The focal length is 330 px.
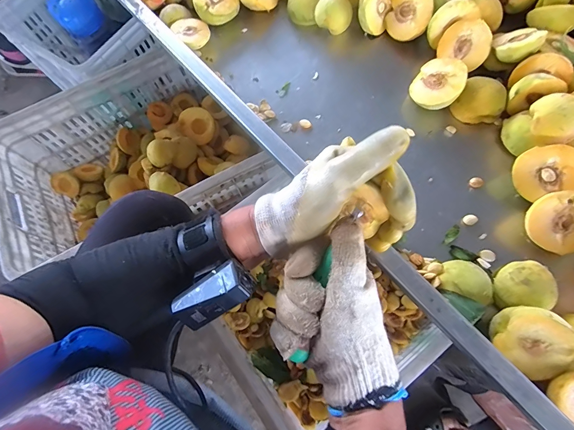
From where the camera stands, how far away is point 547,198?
34.6cm

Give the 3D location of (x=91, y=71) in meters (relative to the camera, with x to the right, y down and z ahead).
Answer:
(-0.432, -0.317, 0.725)

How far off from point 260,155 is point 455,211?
32.9 centimetres

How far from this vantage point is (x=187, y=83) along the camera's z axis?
0.797 metres

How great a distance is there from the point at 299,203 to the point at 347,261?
0.194ft

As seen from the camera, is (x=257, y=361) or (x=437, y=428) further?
(x=437, y=428)

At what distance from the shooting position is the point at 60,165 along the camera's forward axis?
2.686 ft

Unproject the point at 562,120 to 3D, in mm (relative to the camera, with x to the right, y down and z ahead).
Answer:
(301, -103, 358)

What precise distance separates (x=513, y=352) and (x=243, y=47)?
20.77 inches

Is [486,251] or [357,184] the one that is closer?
[357,184]

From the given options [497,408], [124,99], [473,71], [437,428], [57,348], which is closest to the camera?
[57,348]

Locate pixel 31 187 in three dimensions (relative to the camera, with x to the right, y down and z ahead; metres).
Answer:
(-0.565, -0.060, 0.725)

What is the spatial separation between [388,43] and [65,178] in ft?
2.502

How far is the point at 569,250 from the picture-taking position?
347mm

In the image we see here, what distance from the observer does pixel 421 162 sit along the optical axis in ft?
1.362

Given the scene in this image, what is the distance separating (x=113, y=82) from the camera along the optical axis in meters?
0.702

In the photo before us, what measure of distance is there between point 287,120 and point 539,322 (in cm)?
35.9

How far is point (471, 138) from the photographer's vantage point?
42.9 centimetres

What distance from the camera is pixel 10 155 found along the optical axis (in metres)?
0.709

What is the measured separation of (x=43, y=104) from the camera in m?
0.673

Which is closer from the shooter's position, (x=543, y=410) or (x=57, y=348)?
(x=57, y=348)

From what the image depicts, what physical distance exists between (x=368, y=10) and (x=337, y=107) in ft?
0.485

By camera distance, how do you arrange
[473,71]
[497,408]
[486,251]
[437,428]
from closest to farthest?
[486,251] → [473,71] → [497,408] → [437,428]
